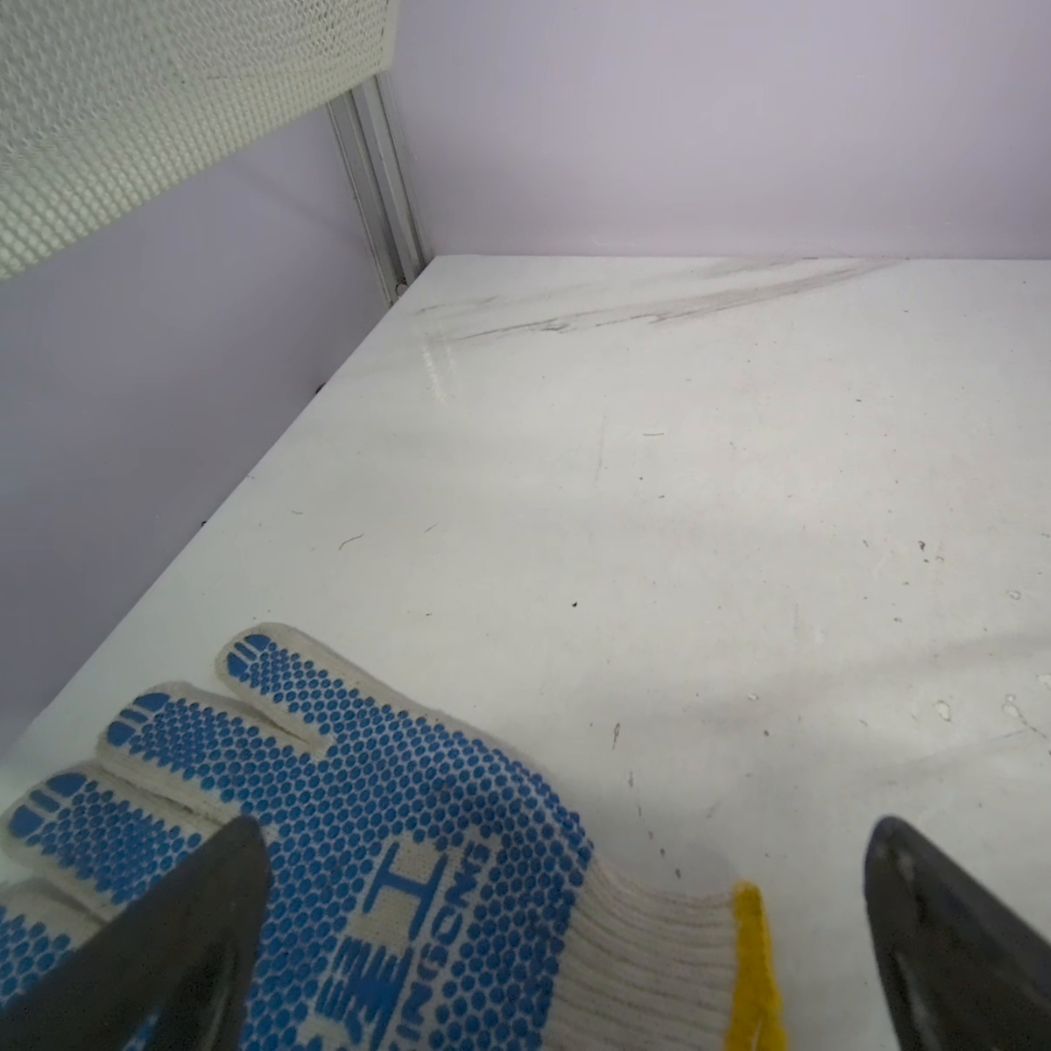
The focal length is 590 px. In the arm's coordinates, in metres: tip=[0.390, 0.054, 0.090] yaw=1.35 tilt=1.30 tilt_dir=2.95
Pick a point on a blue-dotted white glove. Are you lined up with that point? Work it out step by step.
Blue-dotted white glove: pixel (456, 928)
Spot straight below the gripper: (600, 968)
Error right in the image: about -0.036 m
Error up in the image: about 0.009 m
Image right, in the arm's axes = (cos(yaw), sin(yaw)) = (cos(1.35), sin(1.35)) = (0.219, 0.976)
Image up, in the arm's axes = (-sin(yaw), cos(yaw)) = (-0.976, 0.219)
Move = error right * image right + error up * image up = -0.036 * (0.219, 0.976) + 0.009 * (-0.976, 0.219) = (-0.017, -0.033) m
Goal = tip + move = (0.390, 0.054) + (-0.017, -0.033) = (0.373, 0.021) m
Distance to move = sqrt((-0.017)^2 + (-0.033)^2) = 0.037 m
Lined up (within 0.02 m)? 0.037 >= 0.02, so no
